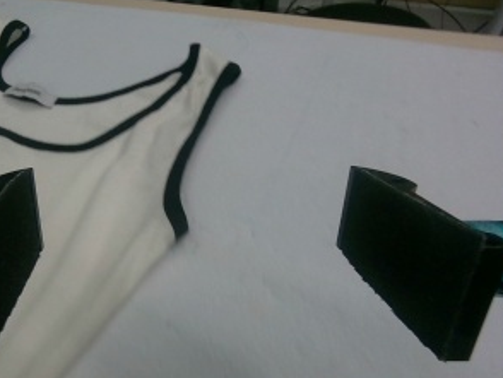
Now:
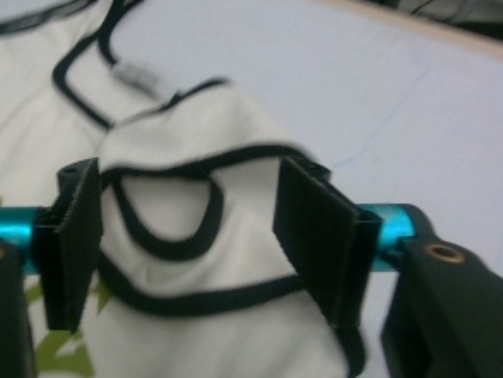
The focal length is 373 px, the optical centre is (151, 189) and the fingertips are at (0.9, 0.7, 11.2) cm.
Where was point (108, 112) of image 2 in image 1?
[5, 123]
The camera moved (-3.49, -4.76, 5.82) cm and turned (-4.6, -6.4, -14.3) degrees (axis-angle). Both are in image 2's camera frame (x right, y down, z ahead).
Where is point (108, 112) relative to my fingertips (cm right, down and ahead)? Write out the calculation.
In image 1: (5, 123)
Lens distortion: small
Without the rotation = (5, 123) rotated by (4.6, 6.4, 14.3) degrees = (72, 66)
Shift in y = 66 - 112 = -46 px
Pixels from centre = 66 - 189 = -123 px
Depth = (focal length * move down - pixels from centre * move ahead) / shift = (373 * (-4.76) - (-123) * 5.82) / (-46) = (-1775.48 - (-715.86)) / (-46) = -1059.62 / (-46) = 23.0 cm
Right of the camera = (x - centre x) * depth / focal length = (108 - 151) * 23.0 / 373 = -2.7 cm
Down from the camera = (y - centre y) * depth / focal length = (112 - 189) * 23.0 / 373 = -4.7 cm
From the fingertips = (right, down, depth) - fingertips = (-2.7, -4.7, 23.0) - (0.9, 0.7, 11.2) = (-3.6, -5.4, 11.8) cm
Between the fingers? no
